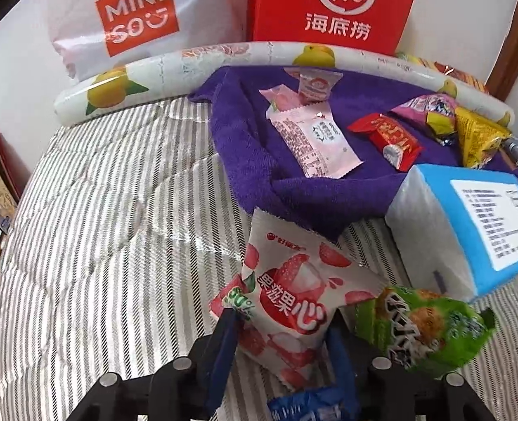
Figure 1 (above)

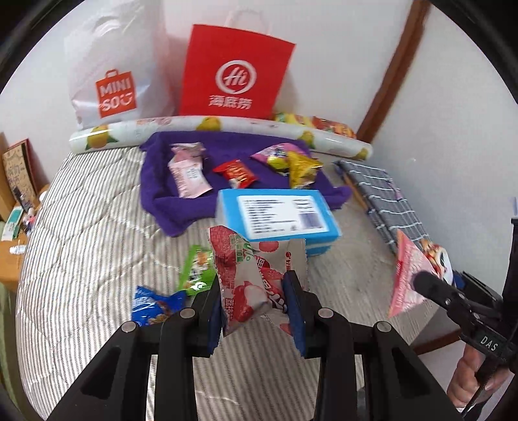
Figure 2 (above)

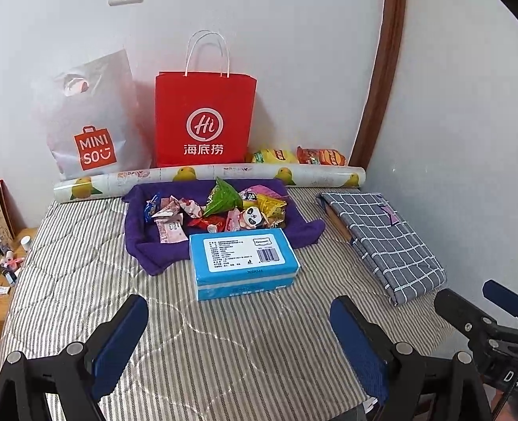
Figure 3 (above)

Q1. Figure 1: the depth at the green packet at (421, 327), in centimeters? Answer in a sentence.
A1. Its depth is about 9.1 cm.

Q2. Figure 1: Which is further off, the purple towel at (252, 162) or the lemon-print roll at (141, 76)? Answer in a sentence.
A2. That's the lemon-print roll.

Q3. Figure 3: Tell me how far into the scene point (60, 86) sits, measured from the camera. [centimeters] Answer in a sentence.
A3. That's 32.3 cm.

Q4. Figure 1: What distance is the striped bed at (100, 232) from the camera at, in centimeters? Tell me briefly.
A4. Depth: 16.4 cm.

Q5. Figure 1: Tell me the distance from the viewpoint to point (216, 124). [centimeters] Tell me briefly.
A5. Maybe 18.5 cm.

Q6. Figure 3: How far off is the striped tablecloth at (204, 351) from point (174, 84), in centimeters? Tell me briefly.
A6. roughly 50.1 cm

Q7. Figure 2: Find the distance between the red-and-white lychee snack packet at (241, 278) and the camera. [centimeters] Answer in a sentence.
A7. The depth is 10.0 cm.

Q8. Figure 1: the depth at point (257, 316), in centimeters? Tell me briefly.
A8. About 10.5 cm.

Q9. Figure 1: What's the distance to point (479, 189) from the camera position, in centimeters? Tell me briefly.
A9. Around 12.4 cm.

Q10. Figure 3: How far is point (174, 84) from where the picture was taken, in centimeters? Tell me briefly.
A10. 44.8 cm, roughly.

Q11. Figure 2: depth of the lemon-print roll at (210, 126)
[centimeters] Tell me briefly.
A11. Depth: 37.5 cm.

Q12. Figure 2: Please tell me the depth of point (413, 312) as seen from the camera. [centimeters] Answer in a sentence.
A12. Its depth is about 27.4 cm.

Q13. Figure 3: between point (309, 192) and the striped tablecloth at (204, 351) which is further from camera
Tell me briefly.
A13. Probably point (309, 192).

